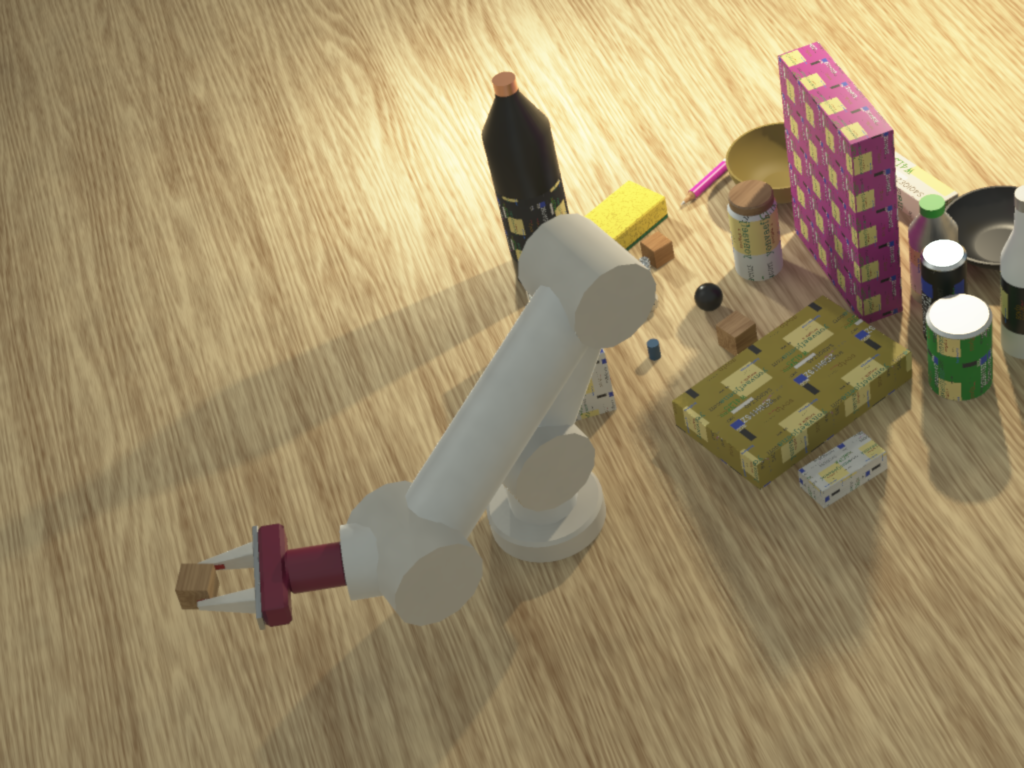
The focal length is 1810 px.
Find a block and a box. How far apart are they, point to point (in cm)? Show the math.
Block: at (736, 333), depth ~ 222.9 cm
Box: at (842, 181), depth ~ 212.4 cm
Offset in the image plane ~ 20.8 cm
Depth offset = 222.9 - 212.4 = 10.5 cm
Total distance = sqrt(offset in the image plane**2 + depth offset**2) = sqrt(20.8**2 + 10.5**2) = 23.3 cm
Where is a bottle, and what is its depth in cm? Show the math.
Pixel: (521, 164)
Edges: (493, 182), (558, 166)
Size in the image = sqrt((558 - 493)**2 + (182 - 166)**2) = 67 px
Actual size ~ 8.5 cm
Depth = focal length * actual size / size in the image = 1810 * 8.5 / 67 = 229.6 cm
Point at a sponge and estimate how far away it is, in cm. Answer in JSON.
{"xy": [630, 214], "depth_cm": 242.5}
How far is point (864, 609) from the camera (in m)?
1.95
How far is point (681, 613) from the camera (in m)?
1.99
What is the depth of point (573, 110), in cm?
267.4
